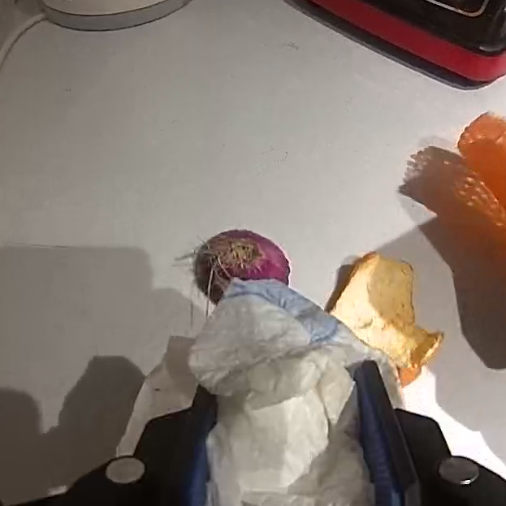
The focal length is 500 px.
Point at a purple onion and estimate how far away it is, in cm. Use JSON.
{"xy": [241, 255], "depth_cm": 24.1}
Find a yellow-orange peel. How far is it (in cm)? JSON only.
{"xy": [383, 308], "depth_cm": 24.6}
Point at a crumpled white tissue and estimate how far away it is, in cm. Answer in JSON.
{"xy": [290, 462], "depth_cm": 9.0}
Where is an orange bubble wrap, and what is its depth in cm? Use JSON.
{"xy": [493, 162], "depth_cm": 25.0}
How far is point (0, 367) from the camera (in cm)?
21.8
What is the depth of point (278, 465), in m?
0.09
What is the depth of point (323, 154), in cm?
30.6
